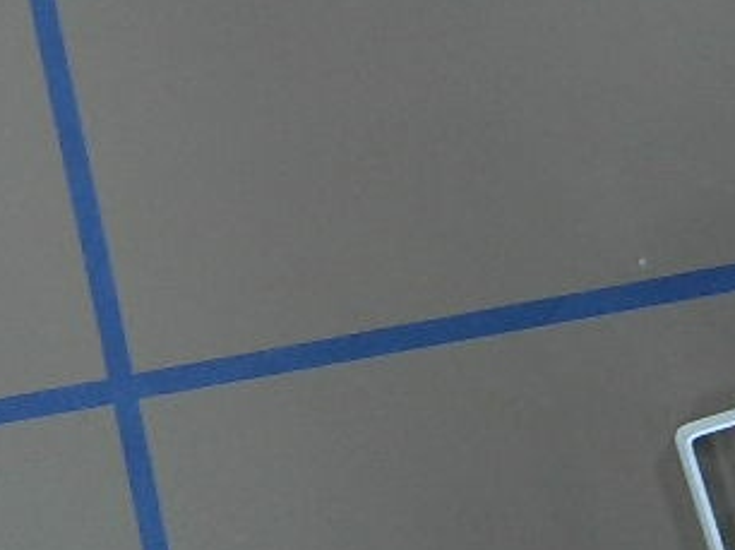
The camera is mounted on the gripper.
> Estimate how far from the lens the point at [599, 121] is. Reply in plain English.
The image puts the point at [599, 121] at a depth of 41.2 cm.
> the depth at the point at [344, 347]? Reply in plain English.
The camera's distance to the point at [344, 347] comes out to 41.8 cm.
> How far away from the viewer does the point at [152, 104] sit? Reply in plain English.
In this image, the depth of the point at [152, 104] is roughly 40.8 cm.
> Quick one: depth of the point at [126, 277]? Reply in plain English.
The camera's distance to the point at [126, 277] comes out to 41.4 cm.
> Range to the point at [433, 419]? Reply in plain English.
The range from the camera to the point at [433, 419] is 42.1 cm.
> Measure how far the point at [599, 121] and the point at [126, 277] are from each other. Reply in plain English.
The estimated distance from the point at [126, 277] to the point at [599, 121] is 18.3 cm.
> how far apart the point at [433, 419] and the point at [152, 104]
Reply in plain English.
The distance from the point at [433, 419] to the point at [152, 104] is 15.6 cm.
